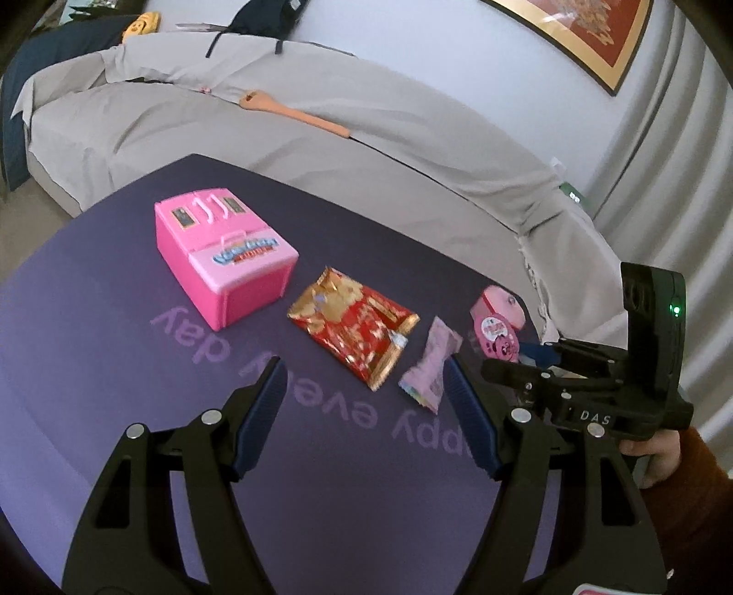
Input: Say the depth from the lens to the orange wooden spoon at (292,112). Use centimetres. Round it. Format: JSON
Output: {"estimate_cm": 76}
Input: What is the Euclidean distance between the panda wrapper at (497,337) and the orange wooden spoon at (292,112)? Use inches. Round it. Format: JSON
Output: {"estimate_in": 36}
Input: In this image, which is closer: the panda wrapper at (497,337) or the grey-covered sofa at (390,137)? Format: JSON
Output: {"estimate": "panda wrapper"}
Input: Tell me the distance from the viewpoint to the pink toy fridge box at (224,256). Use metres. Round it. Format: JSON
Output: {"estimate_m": 0.16}
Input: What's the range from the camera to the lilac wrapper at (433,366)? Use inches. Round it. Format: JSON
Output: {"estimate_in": 8}
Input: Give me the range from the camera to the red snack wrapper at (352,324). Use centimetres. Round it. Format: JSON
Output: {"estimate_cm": 21}
